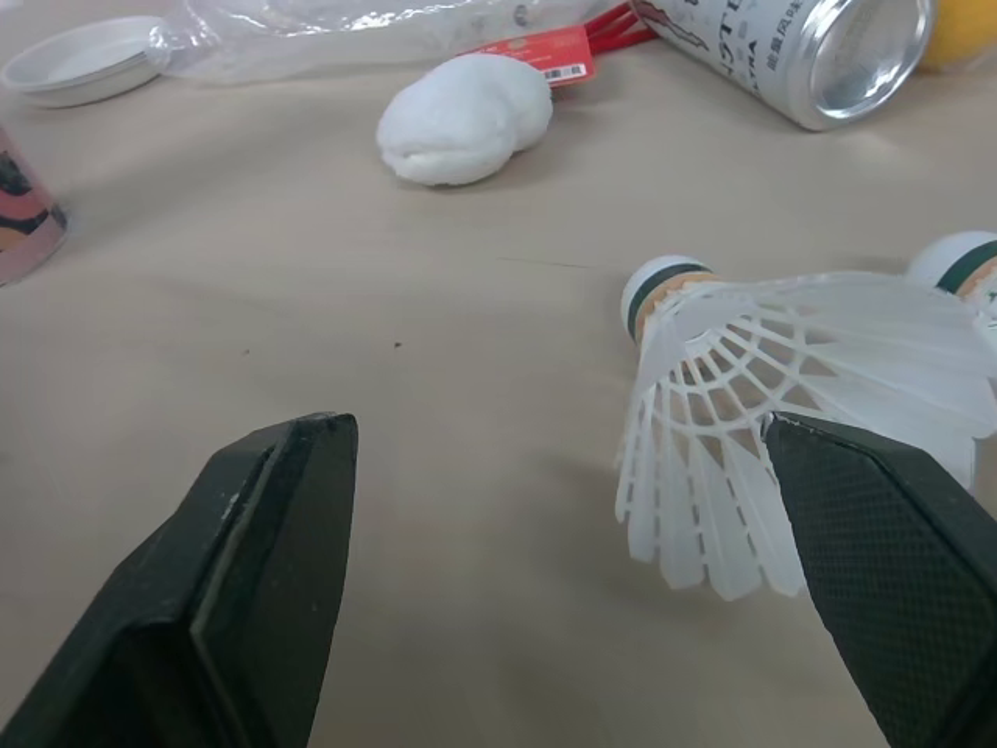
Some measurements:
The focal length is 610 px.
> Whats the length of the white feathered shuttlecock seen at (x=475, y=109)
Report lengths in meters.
About 0.068 meters.
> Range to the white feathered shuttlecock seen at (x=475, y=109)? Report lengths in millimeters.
The white feathered shuttlecock seen at (x=475, y=109) sits about 223 millimeters away.
